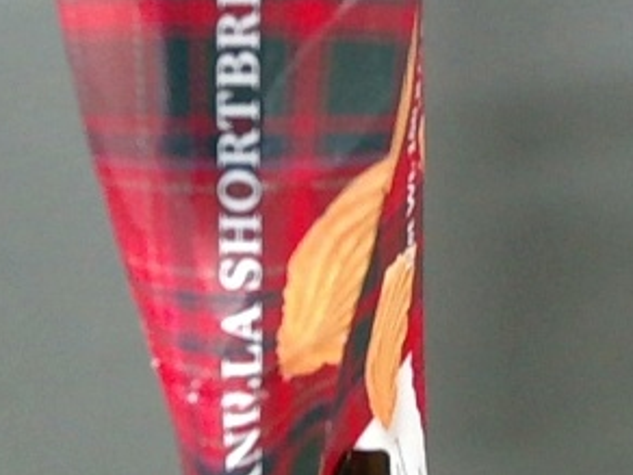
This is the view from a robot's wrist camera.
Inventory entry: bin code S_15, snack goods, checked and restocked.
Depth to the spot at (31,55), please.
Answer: That's 33 centimeters.
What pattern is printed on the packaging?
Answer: It has a tartan plaid pattern.
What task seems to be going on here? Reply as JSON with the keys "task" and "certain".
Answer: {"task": "handling or inspecting a food package", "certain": false}
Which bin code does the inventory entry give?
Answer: Bin code S_15
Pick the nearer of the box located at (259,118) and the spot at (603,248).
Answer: The box located at (259,118), by the look of it.
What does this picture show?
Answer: It shows a close-up of a red plaid package labelled as vanilla shortbread, with pictures of golden biscuits on it, against a plain grey background.
